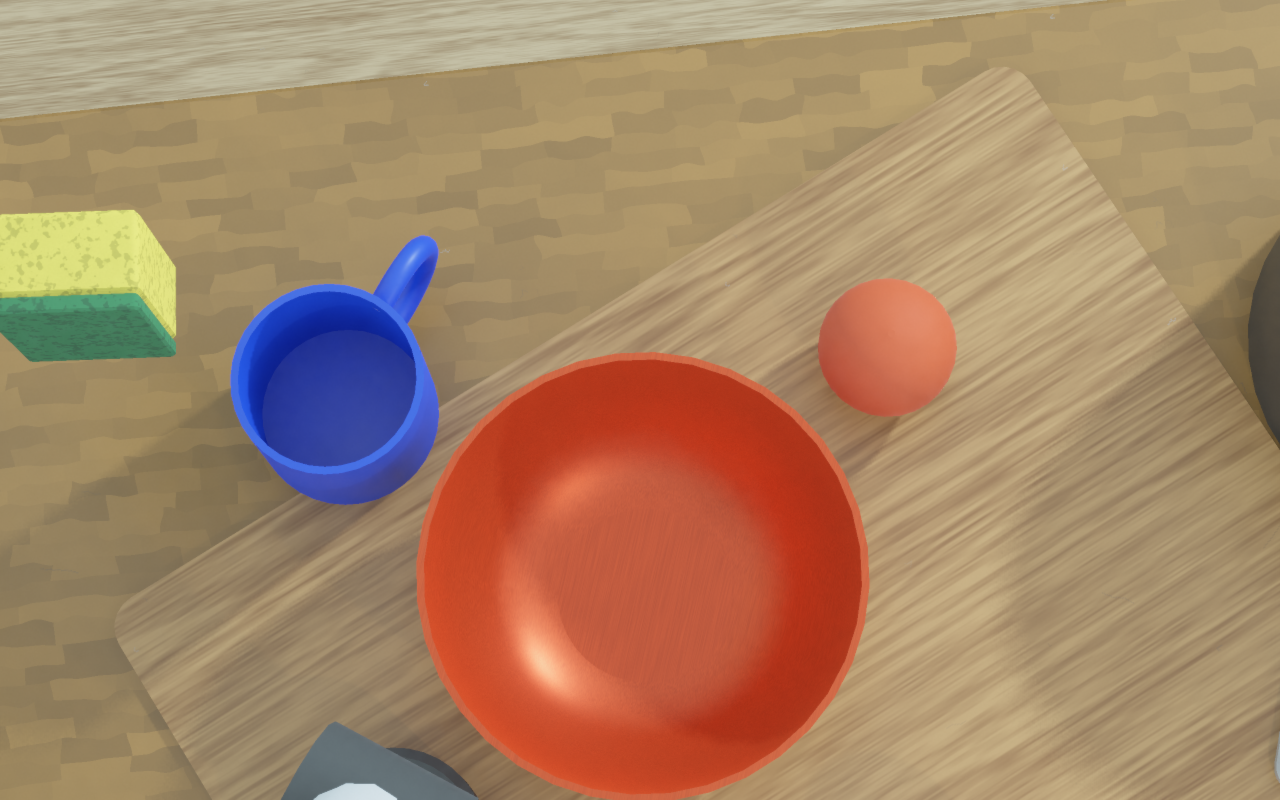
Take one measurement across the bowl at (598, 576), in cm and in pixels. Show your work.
True span ≈ 17.7 cm
Opposite edges: (417, 576), (868, 576)
Span in pixels = 868 - 417 = 451 px
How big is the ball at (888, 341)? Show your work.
True span ≈ 5.6 cm
Opposite edges: (861, 411), (912, 283)
Span in pixels = √((912 - 861)² + (411 - 283)²) = 138 px
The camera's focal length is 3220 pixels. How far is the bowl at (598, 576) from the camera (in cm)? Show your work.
Depth = focal length · true span / span in pixels = 3220 · 17.7 / 451 = 126.4 cm
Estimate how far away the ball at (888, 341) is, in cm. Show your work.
Depth = focal length · true span / span in pixels = 3220 · 5.6 / 138 = 130.7 cm
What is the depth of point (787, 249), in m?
1.357
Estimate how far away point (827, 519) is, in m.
1.293
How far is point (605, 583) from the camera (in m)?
1.328
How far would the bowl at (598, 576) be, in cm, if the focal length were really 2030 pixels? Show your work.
Depth = focal length · true span / span in pixels = 2030 · 17.7 / 451 = 79.7 cm
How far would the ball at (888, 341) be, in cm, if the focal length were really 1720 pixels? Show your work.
Depth = focal length · true span / span in pixels = 1720 · 5.6 / 138 = 69.8 cm
